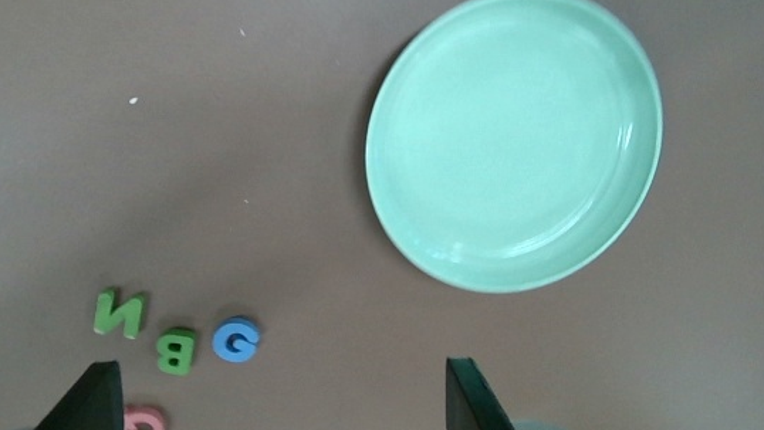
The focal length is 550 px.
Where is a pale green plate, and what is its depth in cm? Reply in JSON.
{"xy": [514, 138], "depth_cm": 37.4}
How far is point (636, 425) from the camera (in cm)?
44.8
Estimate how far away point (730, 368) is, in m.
0.44
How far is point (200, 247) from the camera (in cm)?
37.7
